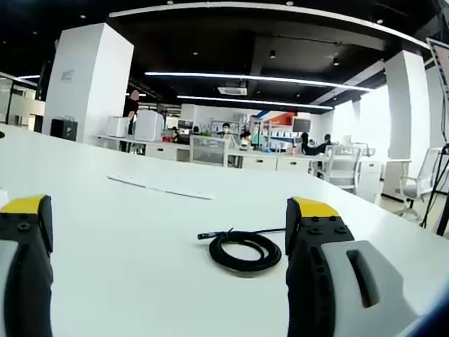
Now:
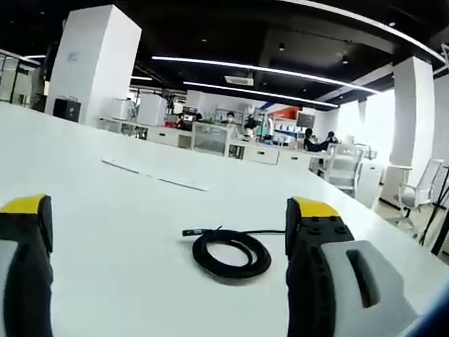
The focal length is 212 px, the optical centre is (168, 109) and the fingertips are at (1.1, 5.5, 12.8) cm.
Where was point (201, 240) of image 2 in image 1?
[216, 241]
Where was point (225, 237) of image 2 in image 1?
[238, 237]
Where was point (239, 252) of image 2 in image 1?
[251, 249]
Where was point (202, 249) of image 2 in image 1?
[218, 249]
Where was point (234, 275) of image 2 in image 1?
[248, 269]
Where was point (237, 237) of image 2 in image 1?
[249, 237]
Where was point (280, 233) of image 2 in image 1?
[284, 232]
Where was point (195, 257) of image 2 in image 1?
[212, 256]
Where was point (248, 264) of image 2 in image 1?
[260, 259]
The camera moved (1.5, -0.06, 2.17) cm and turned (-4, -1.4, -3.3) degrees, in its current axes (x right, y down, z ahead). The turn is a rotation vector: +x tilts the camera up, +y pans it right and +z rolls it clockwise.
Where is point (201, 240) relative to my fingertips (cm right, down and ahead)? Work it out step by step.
In image 1: (216, 241)
Lens distortion: too large to triangulate
Depth ≈ 21.3 cm
Right of the camera ≈ 3.8 cm
Down from the camera ≈ 15.4 cm
From the fingertips = (right, down, depth) - fingertips = (3.8, 15.4, 21.3) - (1.1, 5.5, 12.8) = (2.7, 9.9, 8.5) cm
Would closing now pinch that exact spot? no
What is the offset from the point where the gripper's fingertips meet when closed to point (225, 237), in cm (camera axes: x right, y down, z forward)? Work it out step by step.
In image 1: (238, 237)
Lens distortion: too large to triangulate
Depth ≈ 22.9 cm
Right of the camera ≈ 7.2 cm
Down from the camera ≈ 16.4 cm
From the fingertips = (right, down, depth) - fingertips = (7.2, 16.4, 22.9) - (1.1, 5.5, 12.8) = (6.1, 10.9, 10.1) cm
Would closing now pinch that exact spot? no
